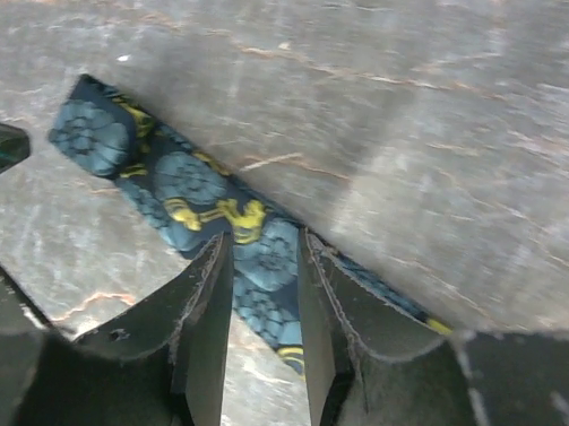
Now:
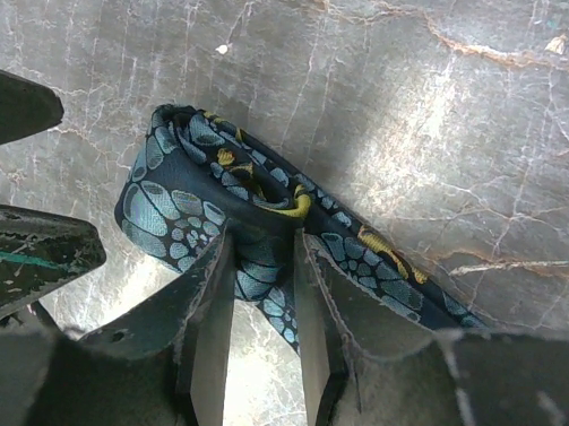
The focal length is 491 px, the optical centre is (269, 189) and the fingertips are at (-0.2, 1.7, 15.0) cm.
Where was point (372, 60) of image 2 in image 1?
[202, 59]
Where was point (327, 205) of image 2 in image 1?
[175, 138]
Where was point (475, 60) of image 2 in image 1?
[251, 55]
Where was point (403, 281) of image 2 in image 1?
[215, 174]
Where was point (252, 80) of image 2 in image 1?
[140, 75]
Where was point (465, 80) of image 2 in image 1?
[246, 66]
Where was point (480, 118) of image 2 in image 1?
[253, 84]
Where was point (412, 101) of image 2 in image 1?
[222, 78]
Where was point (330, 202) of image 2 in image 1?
[178, 137]
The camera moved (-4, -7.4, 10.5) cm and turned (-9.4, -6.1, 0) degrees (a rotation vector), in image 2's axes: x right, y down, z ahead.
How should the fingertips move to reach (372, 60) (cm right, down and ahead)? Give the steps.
Same point in image 1: (202, 59)
Lens distortion: small
Corrected for the turn = (202, 59) rotated by (9.4, 6.1, 0) degrees = (252, -30)
Parallax in x = 252 - 372 = -120 px
Pixels from centre = 252 - 269 = -17 px
Depth = (focal length * move right - pixels from centre * move ahead) / parallax = (491 * (-4) - (-17) * 10.5) / (-120) = (-1964 - (-178.5)) / (-120) = -1785.5 / (-120) = 14.9 cm
Right of the camera = (x - centre x) * depth / focal length = (372 - 269) * 14.9 / 491 = 3.1 cm
Down from the camera = (y - centre y) * depth / focal length = (60 - 189) * 14.9 / 491 = -3.9 cm
From the fingertips = (right, down, depth) - fingertips = (3.1, -3.9, 14.9) - (-0.2, 1.7, 15.0) = (3.3, -5.6, -0.1) cm
Would the fingertips close on that exact spot? no
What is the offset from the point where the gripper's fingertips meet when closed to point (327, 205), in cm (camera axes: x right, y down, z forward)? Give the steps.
Same point in image 1: (175, 138)
Lens distortion: small
Corrected for the turn = (175, 138) rotated by (9.4, 6.1, 0) degrees = (226, 56)
Parallax in y = 56 - 205 = -149 px
Pixels from centre = 56 - 189 = -133 px
Depth = (focal length * move down - pixels from centre * move ahead) / parallax = (491 * (-7.4) - (-133) * 10.5) / (-149) = (-3633.4 - (-1396.5)) / (-149) = -2236.9 / (-149) = 15.0 cm
Right of the camera = (x - centre x) * depth / focal length = (327 - 269) * 15.0 / 491 = 1.8 cm
Down from the camera = (y - centre y) * depth / focal length = (205 - 189) * 15.0 / 491 = 0.5 cm
From the fingertips = (right, down, depth) - fingertips = (1.8, 0.5, 15.0) - (-0.2, 1.7, 15.0) = (2.0, -1.2, 0.0) cm
Would the fingertips close on that exact spot? maybe
